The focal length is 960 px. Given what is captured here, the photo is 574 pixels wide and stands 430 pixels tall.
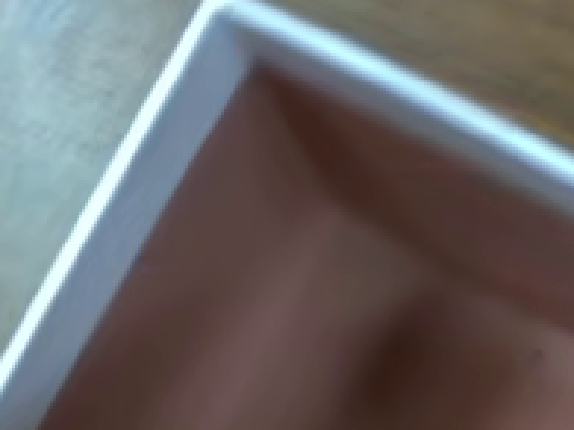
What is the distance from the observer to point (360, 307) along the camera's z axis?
0.175 metres

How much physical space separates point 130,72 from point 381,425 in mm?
84

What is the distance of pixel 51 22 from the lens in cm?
19.8

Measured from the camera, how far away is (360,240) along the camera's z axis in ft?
0.581

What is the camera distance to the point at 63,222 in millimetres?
189

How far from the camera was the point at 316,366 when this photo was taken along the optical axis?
0.572 feet

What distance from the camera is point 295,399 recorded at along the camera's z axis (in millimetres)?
174

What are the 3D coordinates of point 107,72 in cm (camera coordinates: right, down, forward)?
(-3.5, -2.8, 19.3)

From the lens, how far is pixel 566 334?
167 millimetres

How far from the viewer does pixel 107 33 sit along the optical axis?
0.195 m

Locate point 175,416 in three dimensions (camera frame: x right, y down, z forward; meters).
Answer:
(-0.020, 0.037, 0.172)

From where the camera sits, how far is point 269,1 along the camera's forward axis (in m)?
0.191

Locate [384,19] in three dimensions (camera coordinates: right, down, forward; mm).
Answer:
(19, -37, 186)
